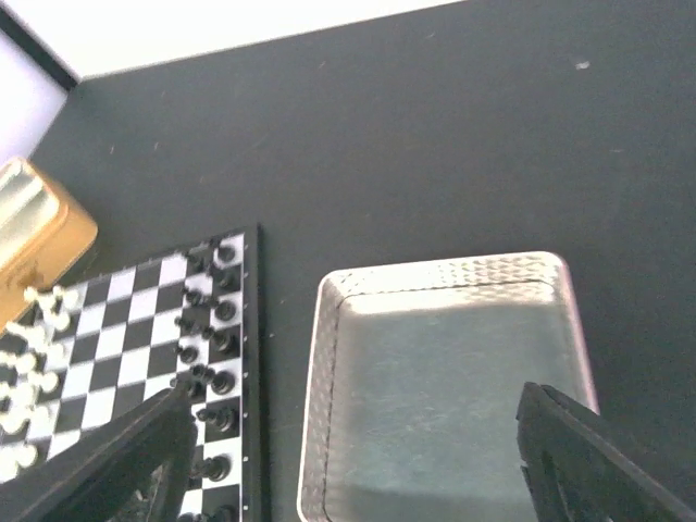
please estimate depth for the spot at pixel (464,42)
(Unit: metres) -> 0.475
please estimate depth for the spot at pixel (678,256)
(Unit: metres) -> 0.297
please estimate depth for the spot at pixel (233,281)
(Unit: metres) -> 0.397
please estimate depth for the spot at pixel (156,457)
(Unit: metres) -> 0.084
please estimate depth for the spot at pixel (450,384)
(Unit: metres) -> 0.305
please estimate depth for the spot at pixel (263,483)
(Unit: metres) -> 0.305
